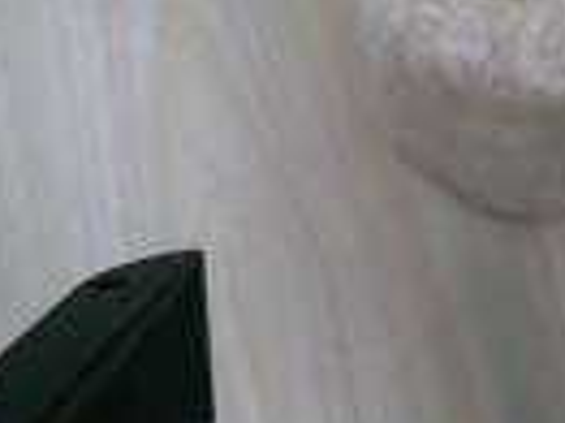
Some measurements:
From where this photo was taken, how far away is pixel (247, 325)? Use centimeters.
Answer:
Approx. 18.4cm
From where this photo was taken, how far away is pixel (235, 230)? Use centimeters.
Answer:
Approx. 18.7cm
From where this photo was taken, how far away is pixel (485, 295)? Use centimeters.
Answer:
Approx. 17.5cm
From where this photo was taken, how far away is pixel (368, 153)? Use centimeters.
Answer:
Approx. 18.4cm
